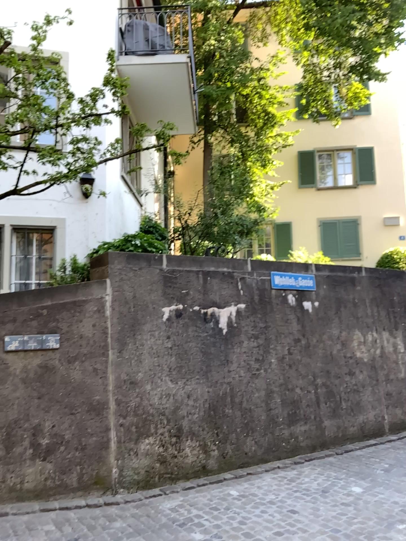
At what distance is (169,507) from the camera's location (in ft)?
11.8

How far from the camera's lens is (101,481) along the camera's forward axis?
3797 mm

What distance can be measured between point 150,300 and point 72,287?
0.77 m

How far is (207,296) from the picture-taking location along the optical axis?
485 centimetres

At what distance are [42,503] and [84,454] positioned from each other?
0.46m

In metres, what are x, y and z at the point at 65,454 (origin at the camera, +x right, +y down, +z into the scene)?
(-1.13, 1.51, 3.70)

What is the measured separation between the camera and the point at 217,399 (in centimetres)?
470

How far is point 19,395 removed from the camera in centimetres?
362

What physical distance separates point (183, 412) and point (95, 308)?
134 centimetres

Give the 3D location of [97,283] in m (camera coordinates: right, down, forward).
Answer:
(-0.97, 0.13, 4.14)

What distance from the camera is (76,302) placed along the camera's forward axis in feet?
13.1

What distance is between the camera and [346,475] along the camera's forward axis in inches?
177

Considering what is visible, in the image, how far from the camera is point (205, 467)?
174 inches

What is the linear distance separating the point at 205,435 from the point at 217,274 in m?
1.66

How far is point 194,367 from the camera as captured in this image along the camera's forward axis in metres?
4.59

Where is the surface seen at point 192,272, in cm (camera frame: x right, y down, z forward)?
(-12, 4, 480)
